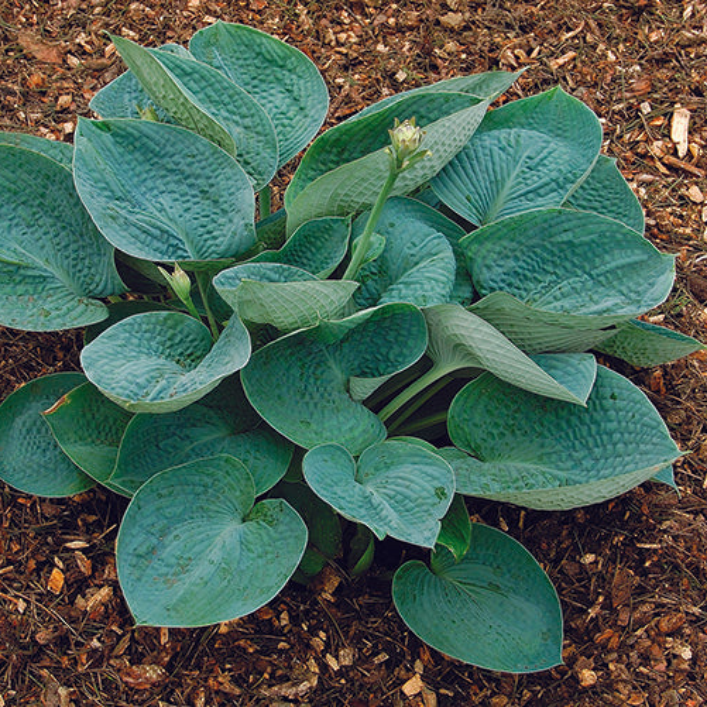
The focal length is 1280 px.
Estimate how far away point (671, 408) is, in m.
1.578
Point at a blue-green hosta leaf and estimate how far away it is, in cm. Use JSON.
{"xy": [364, 155], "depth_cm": 132.7}
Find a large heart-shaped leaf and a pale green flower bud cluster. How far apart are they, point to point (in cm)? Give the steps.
Large heart-shaped leaf: at (555, 443), depth ≈ 127.6 cm
Pale green flower bud cluster: at (405, 144), depth ≈ 108.5 cm
Gap in the image plane ≈ 31.3 cm
Depth gap = 127.6 − 108.5 = 19.1 cm
Distance = √(gap in the image plane² + depth gap²) = √(31.3² + 19.1²) = 36.7 cm
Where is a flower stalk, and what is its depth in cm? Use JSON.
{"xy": [398, 165], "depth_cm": 110.9}
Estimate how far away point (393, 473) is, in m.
1.237
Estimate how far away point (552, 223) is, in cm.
129.2
